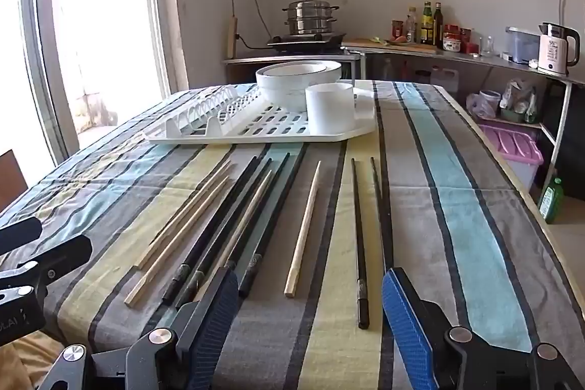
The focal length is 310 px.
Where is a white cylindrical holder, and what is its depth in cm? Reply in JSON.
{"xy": [331, 102], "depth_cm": 38.9}
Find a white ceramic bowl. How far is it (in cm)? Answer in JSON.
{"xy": [283, 81], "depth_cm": 46.8}
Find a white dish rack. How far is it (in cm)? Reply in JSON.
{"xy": [252, 122], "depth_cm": 49.4}
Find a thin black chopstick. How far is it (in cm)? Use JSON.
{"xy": [184, 268], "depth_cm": 22.2}
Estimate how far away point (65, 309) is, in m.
0.182
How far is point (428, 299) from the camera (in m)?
0.190
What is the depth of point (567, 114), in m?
1.001
